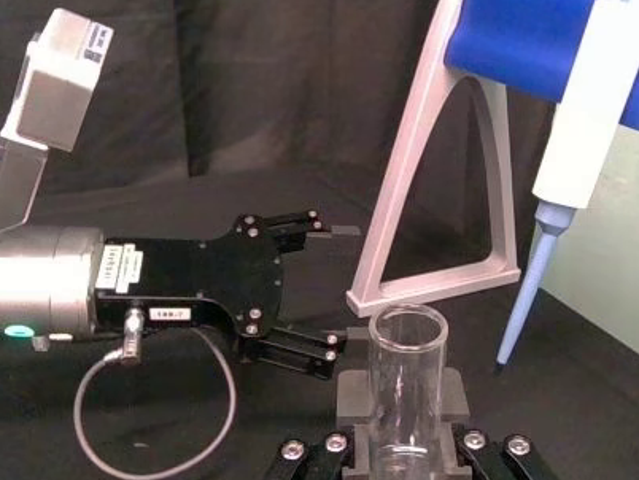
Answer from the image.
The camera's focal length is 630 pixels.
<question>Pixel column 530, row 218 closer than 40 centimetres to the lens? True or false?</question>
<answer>False</answer>
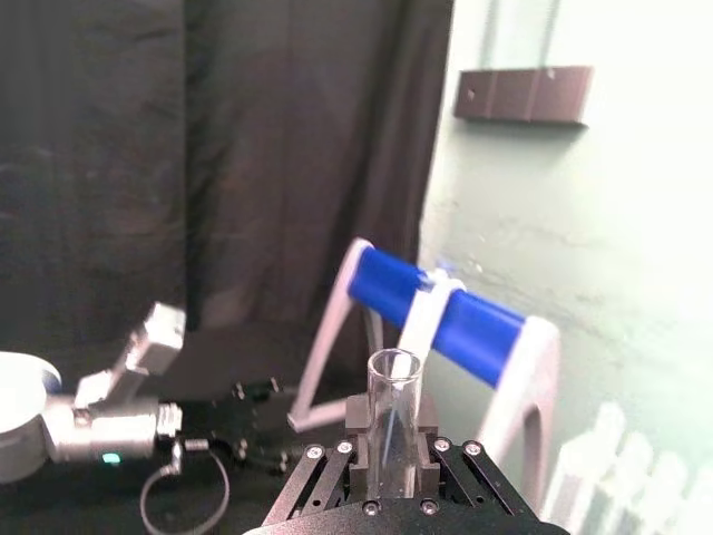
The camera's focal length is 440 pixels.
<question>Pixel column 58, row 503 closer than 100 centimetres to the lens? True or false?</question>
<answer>True</answer>
